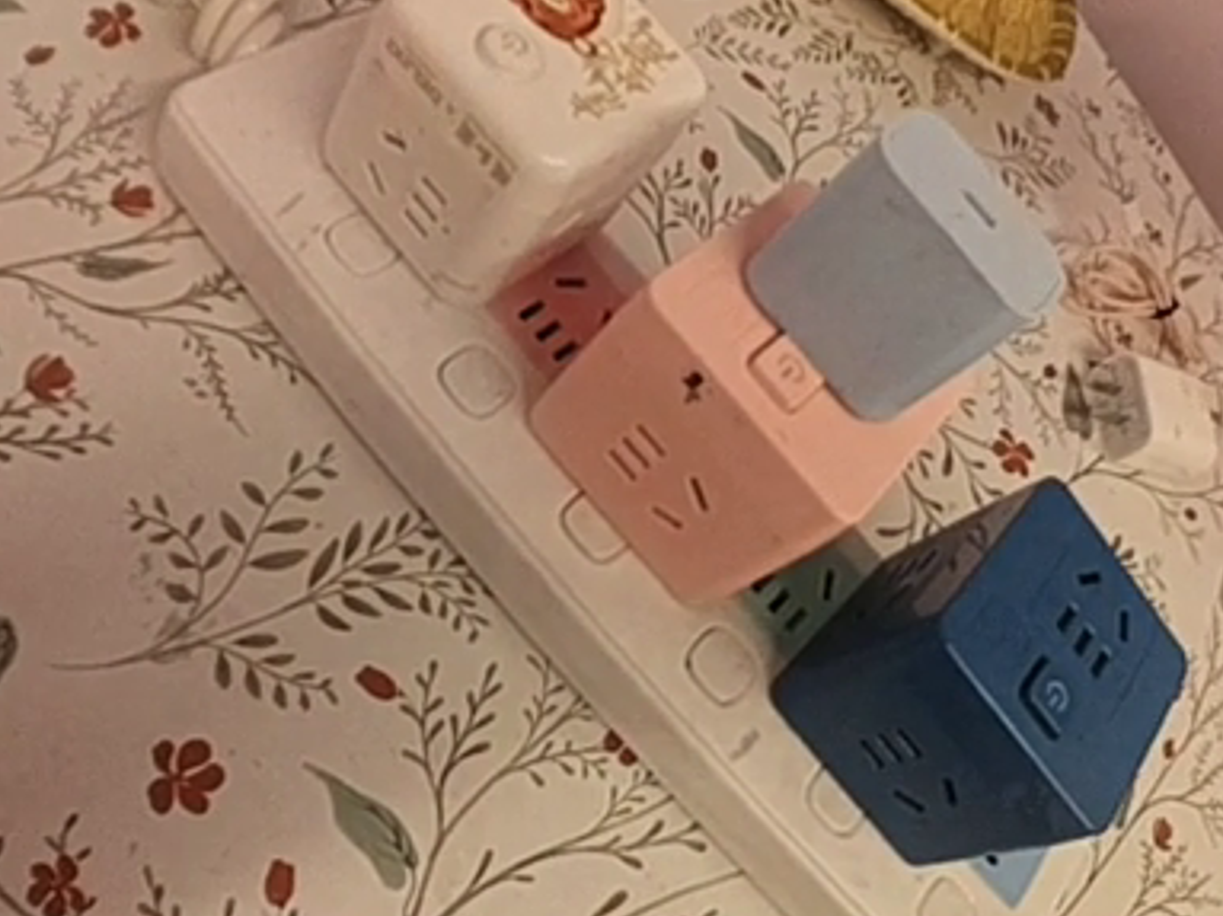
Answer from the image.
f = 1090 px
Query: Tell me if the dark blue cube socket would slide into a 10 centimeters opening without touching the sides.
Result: yes
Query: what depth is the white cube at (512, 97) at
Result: 19.3 centimeters
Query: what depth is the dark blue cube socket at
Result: 19.9 centimeters
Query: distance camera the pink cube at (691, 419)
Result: 20.3 centimeters
